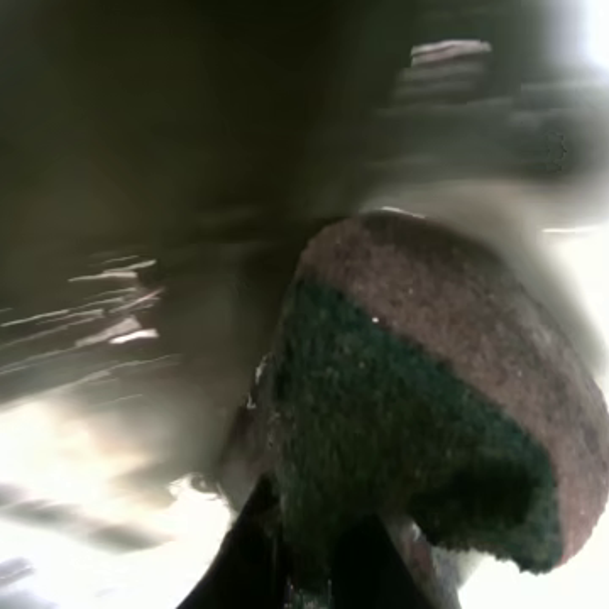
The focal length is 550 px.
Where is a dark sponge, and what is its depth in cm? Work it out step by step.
Location: (430, 415)
Endpoints: (428, 221), (433, 543)
Span in the image = sqrt((433 - 428)**2 + (543 - 221)**2) = 322 px
Physical span ~ 4.7 cm
Depth = focal length * physical span / span in the image = 550 * 4.7 / 322 = 8.0 cm
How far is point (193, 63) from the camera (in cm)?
6.3
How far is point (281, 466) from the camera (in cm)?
7.2
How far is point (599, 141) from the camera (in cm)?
6.8
